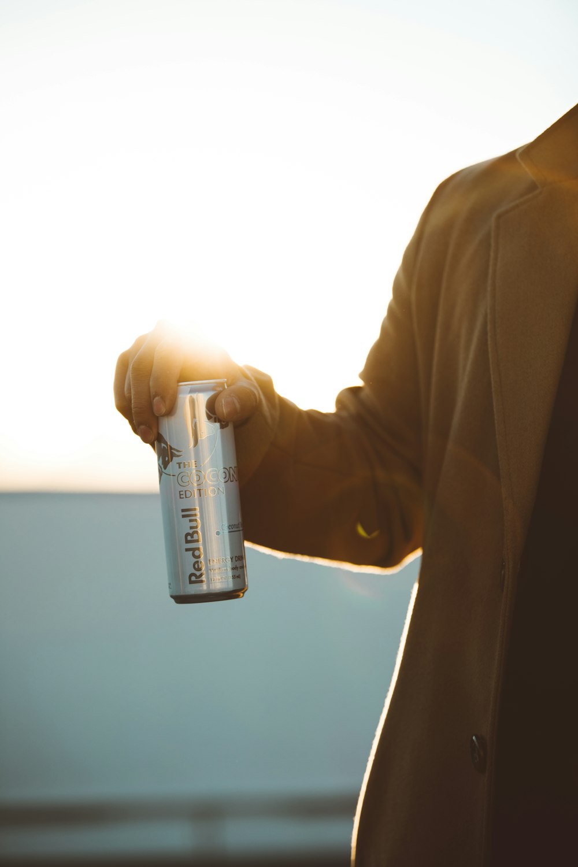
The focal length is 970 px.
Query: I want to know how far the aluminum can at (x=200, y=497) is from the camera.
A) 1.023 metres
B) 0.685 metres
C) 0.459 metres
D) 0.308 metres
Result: B)
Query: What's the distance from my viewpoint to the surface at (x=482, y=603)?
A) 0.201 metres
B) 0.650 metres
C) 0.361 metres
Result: B)
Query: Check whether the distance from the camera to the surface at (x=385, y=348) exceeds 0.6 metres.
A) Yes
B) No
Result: A)
